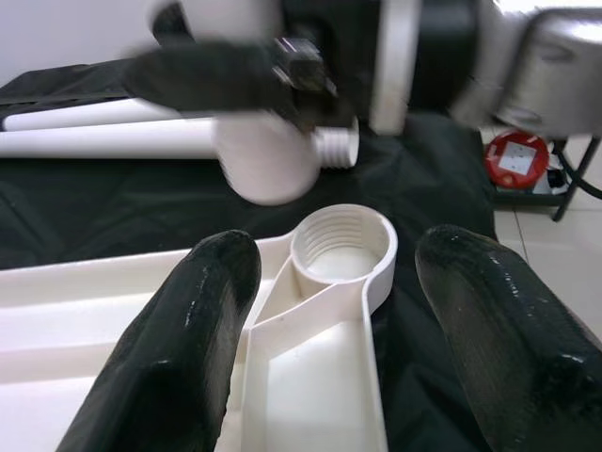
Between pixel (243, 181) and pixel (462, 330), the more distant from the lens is pixel (243, 181).
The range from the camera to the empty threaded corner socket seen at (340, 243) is 22 centimeters.
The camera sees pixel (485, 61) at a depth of 12 centimeters.
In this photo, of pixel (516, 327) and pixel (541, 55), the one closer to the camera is pixel (516, 327).
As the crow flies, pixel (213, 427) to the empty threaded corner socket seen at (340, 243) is 16 centimeters.
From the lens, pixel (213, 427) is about 7 centimeters away.
